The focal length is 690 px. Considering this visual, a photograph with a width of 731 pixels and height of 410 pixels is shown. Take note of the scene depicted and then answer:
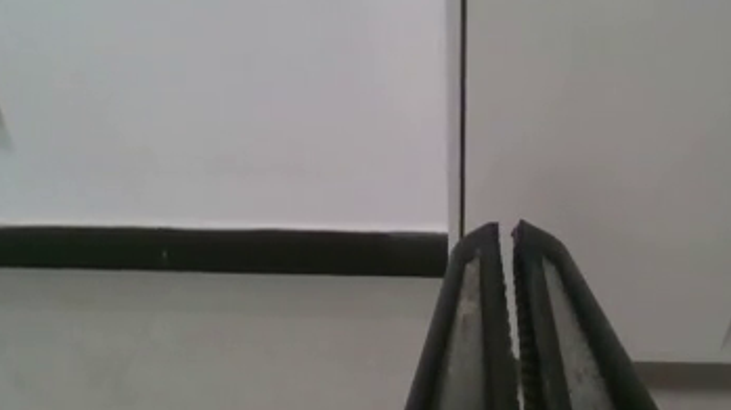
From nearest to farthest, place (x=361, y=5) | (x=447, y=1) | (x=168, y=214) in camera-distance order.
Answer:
1. (x=447, y=1)
2. (x=361, y=5)
3. (x=168, y=214)

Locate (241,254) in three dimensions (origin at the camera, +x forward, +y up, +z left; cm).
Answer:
(85.5, -6.2, 14.8)

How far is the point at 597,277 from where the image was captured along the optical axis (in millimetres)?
516

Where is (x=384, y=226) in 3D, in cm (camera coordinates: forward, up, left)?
(82.2, -2.7, -2.4)

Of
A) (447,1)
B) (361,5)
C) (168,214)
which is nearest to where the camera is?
(447,1)

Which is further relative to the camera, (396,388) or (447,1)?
(396,388)

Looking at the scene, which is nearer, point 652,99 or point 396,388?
point 652,99

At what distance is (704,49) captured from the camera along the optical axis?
40.6 cm

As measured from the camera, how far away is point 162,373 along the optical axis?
770 mm

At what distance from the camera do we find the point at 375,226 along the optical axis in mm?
823

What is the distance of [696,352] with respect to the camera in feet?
1.84

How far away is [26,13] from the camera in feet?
2.43

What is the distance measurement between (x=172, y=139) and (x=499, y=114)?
1.502 ft

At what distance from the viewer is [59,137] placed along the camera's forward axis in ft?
2.67

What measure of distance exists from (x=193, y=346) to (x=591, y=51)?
565 mm

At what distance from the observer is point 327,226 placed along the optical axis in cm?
83.2

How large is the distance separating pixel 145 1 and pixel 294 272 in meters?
0.34

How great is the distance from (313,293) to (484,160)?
418 millimetres

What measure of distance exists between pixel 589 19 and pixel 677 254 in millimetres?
202

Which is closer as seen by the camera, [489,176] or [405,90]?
[489,176]

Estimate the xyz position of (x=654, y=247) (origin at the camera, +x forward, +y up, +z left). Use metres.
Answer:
(0.496, -0.032, -0.219)

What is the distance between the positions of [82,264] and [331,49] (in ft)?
1.42

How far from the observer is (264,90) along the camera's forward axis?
749 mm
